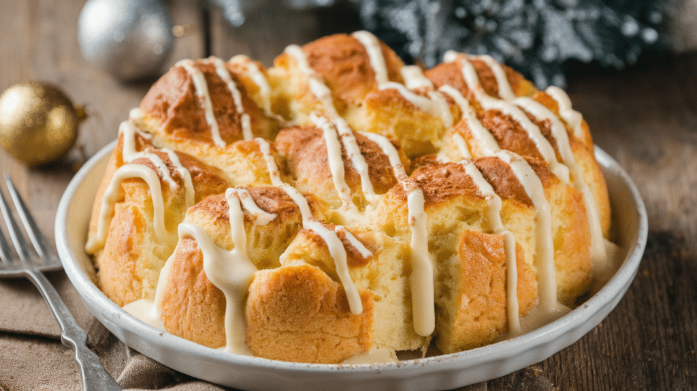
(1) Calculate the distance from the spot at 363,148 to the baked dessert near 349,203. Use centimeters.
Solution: 3.0 cm
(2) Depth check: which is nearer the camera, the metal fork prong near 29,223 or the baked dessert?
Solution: the baked dessert
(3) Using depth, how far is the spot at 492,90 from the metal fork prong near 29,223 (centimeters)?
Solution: 22.8 cm
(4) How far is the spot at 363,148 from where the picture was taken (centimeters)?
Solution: 40.6 cm
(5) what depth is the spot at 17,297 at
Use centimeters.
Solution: 42.4 cm
